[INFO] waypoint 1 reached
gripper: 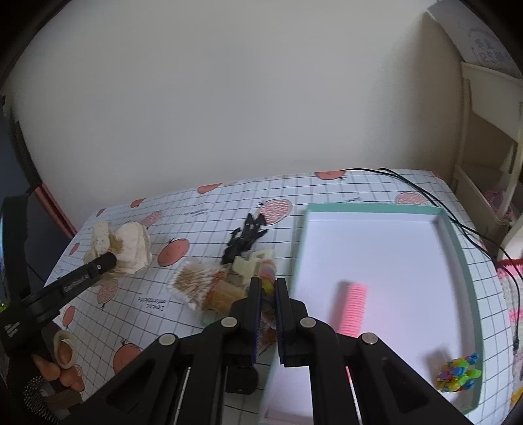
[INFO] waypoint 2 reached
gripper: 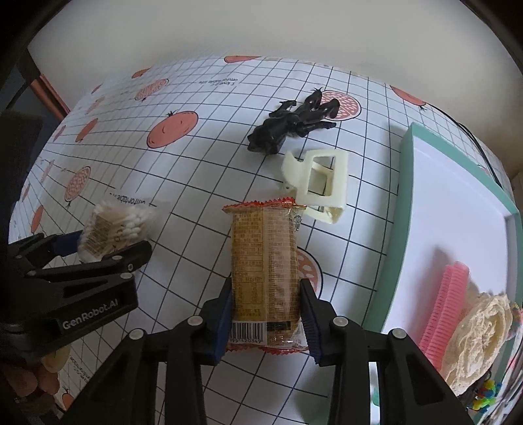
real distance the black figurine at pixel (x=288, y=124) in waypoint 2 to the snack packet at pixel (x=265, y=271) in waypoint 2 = 12.2 centimetres
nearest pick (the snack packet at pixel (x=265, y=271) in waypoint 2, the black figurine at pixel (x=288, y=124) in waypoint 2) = the snack packet
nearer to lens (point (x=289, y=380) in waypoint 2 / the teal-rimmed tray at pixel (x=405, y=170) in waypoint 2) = point (x=289, y=380) in waypoint 2
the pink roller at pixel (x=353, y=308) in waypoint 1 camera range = 17.6 centimetres
